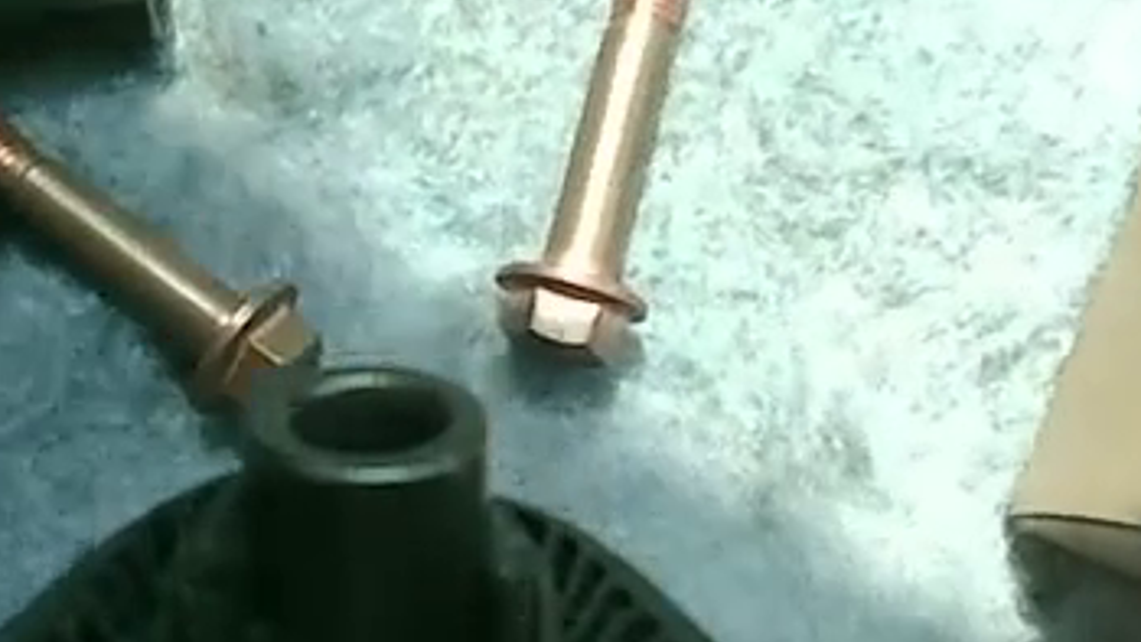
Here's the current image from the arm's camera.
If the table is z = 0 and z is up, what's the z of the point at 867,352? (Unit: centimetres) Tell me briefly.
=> Measured up from the table, the point at 867,352 is at 0.0 cm.
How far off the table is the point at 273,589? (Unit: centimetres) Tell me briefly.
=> Relative to the table, the height of the point at 273,589 is 8.1 cm.
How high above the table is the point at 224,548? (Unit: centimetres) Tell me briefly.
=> Relative to the table, the height of the point at 224,548 is 8.0 cm.
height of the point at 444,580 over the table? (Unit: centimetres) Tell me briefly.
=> Measured up from the table, the point at 444,580 is at 8.2 cm.
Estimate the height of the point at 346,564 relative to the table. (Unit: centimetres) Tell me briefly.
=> The point at 346,564 is 8.5 cm above the table.
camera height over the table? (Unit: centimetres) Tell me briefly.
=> The camera is 19.7 cm above the table.
